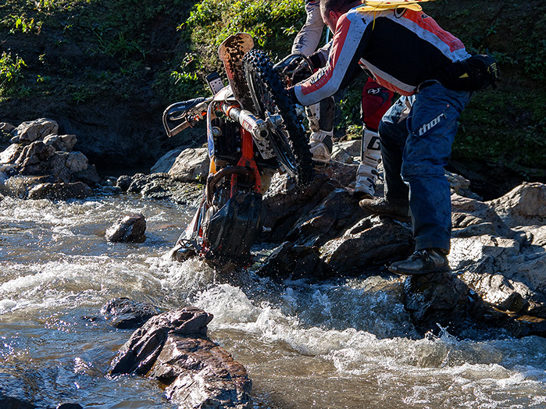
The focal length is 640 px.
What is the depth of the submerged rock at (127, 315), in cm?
429.3
